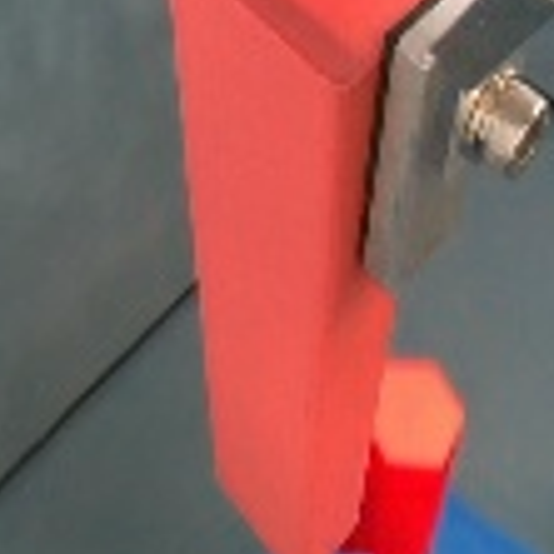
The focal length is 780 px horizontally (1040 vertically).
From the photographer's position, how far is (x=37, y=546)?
442mm

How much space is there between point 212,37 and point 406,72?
0.04 meters

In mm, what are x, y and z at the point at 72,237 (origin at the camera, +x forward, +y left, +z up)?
(485, 128, 19)

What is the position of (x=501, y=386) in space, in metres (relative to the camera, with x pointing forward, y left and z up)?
(0.502, -0.144, -0.053)

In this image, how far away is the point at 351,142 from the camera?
0.382 ft

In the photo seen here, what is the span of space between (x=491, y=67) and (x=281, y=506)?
11.6 centimetres

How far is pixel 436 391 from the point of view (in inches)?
12.47

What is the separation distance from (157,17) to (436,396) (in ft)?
0.99

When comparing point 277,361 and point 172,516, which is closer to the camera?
point 277,361

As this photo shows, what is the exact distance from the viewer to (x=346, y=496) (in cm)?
20.5

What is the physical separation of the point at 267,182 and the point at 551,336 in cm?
43.3

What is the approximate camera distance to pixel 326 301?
0.14 m

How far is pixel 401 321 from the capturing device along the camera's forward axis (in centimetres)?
52.8

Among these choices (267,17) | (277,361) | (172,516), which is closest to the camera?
(267,17)

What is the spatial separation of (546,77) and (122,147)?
0.35m

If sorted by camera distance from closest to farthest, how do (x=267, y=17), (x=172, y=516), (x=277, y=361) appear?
(x=267, y=17) → (x=277, y=361) → (x=172, y=516)

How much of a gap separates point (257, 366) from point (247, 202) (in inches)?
1.60

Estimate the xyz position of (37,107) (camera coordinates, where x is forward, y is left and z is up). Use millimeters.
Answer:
(474, 146, 77)

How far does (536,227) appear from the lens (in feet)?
1.88

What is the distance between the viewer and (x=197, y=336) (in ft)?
1.70

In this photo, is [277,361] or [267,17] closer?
[267,17]

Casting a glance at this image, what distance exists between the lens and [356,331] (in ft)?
0.51
